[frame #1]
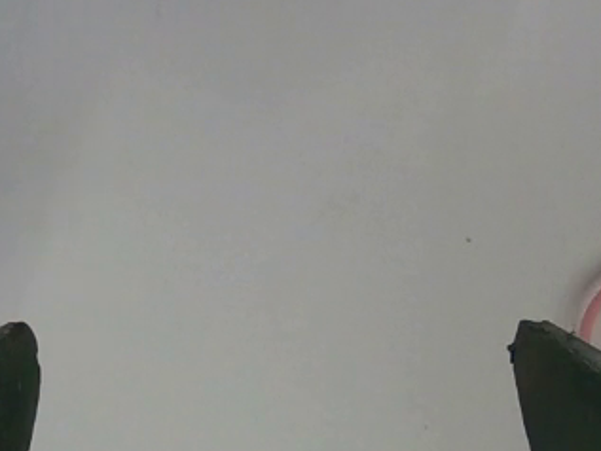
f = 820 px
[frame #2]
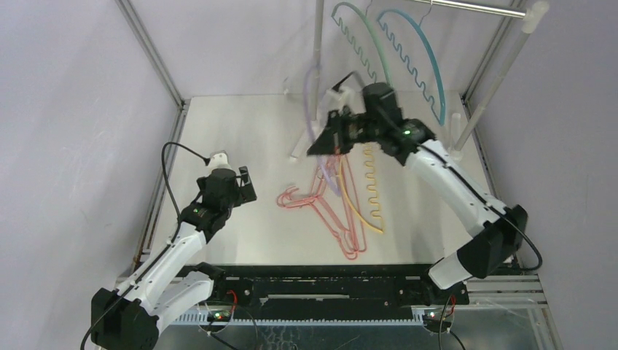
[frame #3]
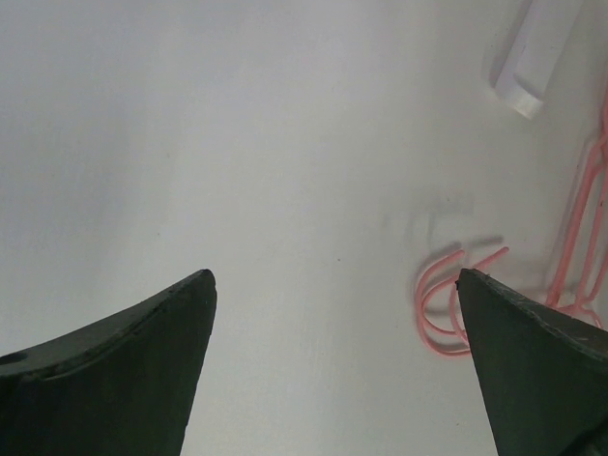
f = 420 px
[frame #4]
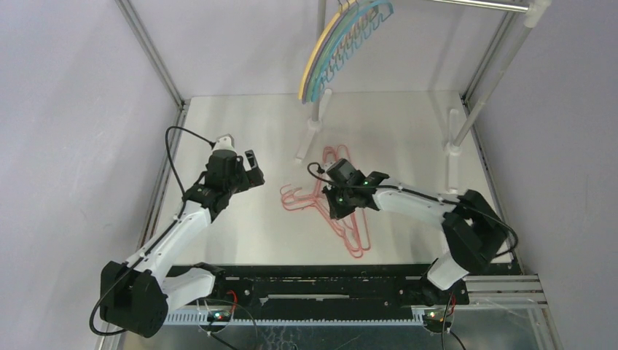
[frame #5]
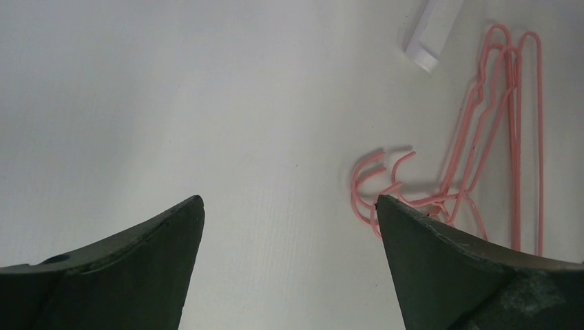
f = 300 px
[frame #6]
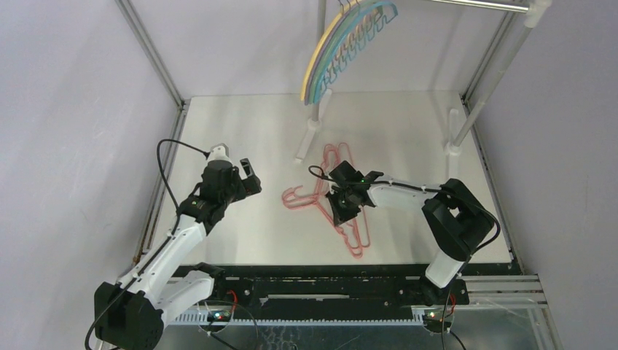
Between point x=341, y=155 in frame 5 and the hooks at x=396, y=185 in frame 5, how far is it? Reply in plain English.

Roughly 7.0 centimeters in a straight line.

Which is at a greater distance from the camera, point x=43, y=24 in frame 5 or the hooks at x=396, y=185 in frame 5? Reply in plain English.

The hooks at x=396, y=185 in frame 5.

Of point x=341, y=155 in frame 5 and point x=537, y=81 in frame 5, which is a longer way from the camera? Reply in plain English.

That's point x=537, y=81 in frame 5.

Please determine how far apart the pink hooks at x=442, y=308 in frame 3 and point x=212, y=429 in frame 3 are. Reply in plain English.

Straight line: 17.3 centimeters.

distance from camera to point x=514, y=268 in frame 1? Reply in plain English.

About 27.1 centimeters.

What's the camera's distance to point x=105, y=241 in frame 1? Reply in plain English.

I'd say 25.7 centimeters.

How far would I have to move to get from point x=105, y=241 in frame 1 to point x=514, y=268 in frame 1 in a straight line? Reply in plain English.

Best guess: 13.4 centimeters.

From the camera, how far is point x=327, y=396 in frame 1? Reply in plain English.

Maybe 26.0 centimeters.

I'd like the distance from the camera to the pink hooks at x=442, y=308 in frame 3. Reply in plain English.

Close to 29.0 centimeters.

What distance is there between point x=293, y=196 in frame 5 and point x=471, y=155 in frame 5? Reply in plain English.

roughly 21.9 centimeters

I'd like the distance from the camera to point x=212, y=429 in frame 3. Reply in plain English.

Approximately 26.5 centimeters.

